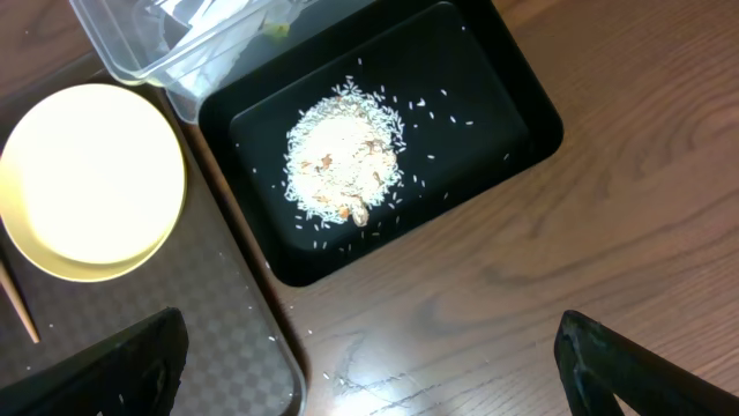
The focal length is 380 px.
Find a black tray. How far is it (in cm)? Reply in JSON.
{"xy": [432, 45], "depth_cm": 35.1}
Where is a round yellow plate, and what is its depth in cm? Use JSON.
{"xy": [94, 166], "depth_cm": 36.8}
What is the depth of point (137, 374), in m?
0.077
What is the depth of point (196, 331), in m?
0.357
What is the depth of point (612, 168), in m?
0.336
